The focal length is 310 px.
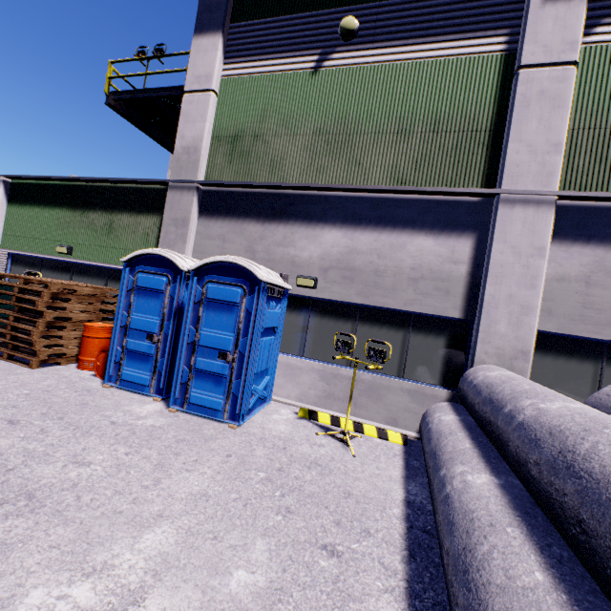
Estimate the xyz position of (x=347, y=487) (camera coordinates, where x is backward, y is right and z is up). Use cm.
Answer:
(-407, 57, -242)

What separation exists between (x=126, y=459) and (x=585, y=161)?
9.08m

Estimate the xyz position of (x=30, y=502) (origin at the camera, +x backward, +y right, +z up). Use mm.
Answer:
(-2941, -2652, -1898)

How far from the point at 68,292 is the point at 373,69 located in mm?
8894

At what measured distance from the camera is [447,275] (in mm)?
6359

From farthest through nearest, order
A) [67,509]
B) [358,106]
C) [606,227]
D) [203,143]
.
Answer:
[203,143], [358,106], [606,227], [67,509]

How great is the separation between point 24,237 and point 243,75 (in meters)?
9.04

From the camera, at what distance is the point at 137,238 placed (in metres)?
8.88

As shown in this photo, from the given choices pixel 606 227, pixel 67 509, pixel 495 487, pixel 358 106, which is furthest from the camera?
pixel 358 106

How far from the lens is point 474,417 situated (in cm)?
457

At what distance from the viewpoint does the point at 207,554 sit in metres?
2.68

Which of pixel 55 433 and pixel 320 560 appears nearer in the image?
pixel 320 560

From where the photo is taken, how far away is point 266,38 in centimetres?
795

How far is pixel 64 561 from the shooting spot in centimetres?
240

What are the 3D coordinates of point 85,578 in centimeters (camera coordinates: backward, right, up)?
(-230, -166, -205)

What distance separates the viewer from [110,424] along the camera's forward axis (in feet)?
15.6

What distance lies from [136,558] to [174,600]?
1.77 feet

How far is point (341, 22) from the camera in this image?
7.08 meters

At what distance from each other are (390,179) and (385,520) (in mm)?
6314

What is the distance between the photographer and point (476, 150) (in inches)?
249

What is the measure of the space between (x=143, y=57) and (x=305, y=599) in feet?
41.2

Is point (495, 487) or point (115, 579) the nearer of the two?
point (115, 579)
